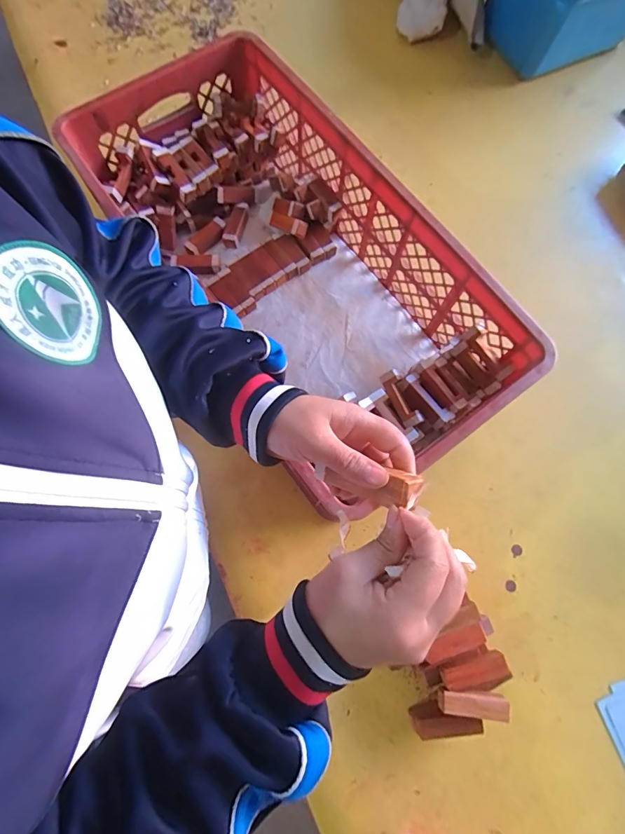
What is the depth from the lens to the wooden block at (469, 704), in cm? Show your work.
Opposite edges: (437, 701), (510, 708)
Physical size across the view ≈ 8.6 cm
Apparent size = √((510 - 437)² + (708 - 701)²) = 73 px
Focal length ≈ 400 px
Depth = focal length · physical size / apparent size = 400 · 8.6 / 73 = 47.1 cm
